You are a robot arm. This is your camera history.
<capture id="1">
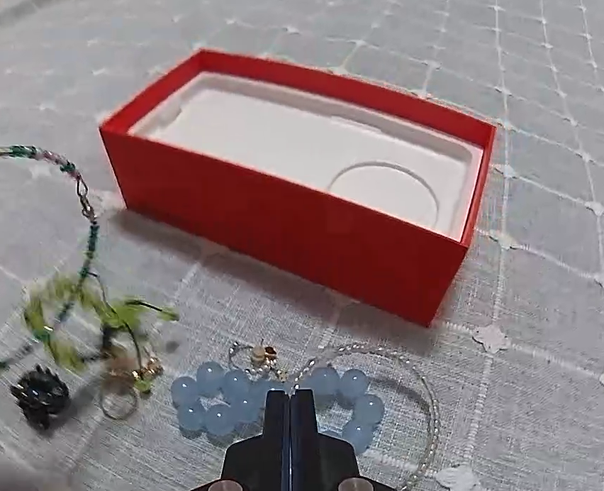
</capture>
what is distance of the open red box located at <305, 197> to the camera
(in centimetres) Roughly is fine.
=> 15
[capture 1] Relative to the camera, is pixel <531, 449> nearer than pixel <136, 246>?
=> Yes
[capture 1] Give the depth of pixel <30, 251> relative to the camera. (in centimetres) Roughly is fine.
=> 19
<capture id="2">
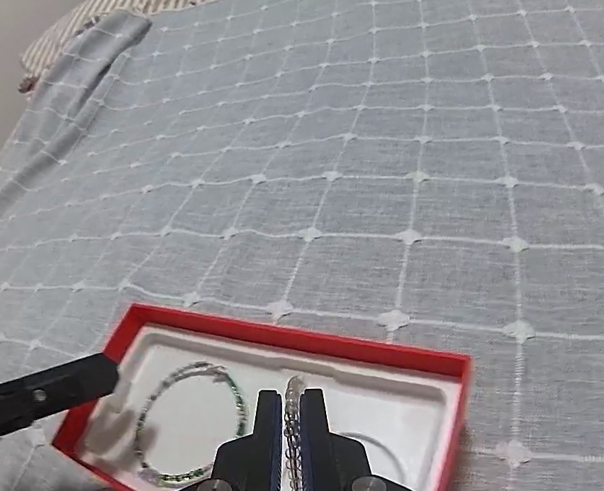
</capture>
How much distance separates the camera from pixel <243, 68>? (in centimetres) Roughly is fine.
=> 67
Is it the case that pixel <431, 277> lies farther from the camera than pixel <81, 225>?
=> No
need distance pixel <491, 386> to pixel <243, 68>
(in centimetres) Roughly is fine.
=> 63
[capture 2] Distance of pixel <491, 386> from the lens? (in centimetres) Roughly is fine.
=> 20
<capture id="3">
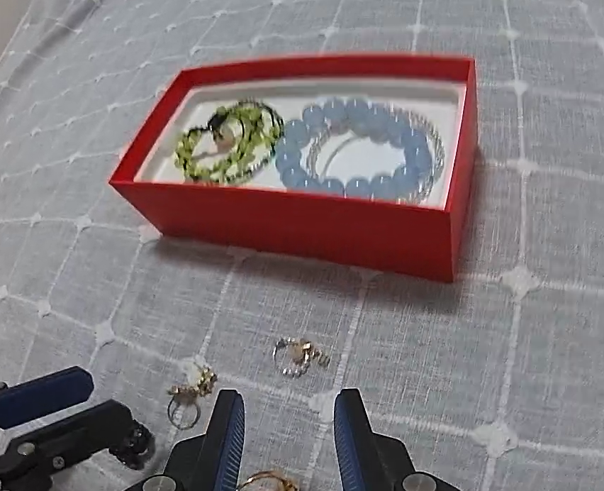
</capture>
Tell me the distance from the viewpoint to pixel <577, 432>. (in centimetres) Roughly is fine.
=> 13
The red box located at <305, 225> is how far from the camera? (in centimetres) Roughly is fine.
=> 19
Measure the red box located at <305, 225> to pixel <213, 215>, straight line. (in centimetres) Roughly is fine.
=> 5
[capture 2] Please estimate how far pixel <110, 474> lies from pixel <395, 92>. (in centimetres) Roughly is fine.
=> 46
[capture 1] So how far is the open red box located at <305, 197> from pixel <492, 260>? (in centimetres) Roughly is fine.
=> 11
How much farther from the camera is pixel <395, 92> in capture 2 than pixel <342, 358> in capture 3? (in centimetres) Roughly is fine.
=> 29
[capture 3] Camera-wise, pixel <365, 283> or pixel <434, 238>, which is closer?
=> pixel <434, 238>
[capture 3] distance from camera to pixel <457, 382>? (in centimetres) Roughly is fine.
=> 16
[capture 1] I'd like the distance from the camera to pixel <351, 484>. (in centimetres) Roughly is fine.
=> 7
